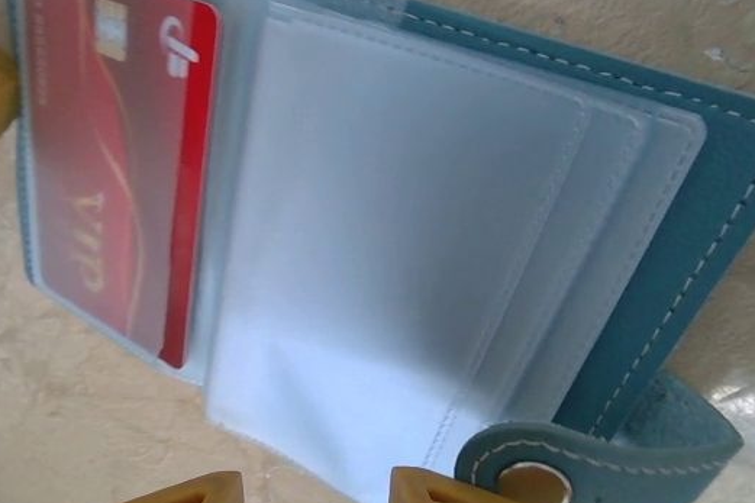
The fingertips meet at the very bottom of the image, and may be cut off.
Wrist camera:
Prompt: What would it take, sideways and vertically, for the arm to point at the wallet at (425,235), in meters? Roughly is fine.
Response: 0.02 meters right and 0.04 meters up to line up with the wallet at (425,235).

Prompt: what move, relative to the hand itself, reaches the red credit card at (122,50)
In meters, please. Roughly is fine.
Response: It's 0.04 meters left, 0.06 meters up and 0.06 meters forward.

